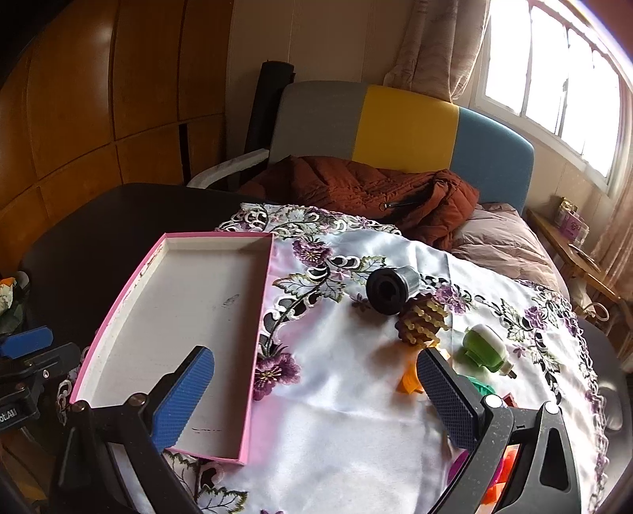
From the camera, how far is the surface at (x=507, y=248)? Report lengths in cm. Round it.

48cm.

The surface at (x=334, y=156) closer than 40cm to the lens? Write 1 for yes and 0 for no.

0

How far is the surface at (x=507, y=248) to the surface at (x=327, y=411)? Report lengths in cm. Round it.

60cm.

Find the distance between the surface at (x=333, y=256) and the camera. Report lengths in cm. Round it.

37cm.

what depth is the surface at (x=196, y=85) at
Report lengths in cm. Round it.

87cm.

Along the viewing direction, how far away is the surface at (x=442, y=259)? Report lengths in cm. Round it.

40cm.

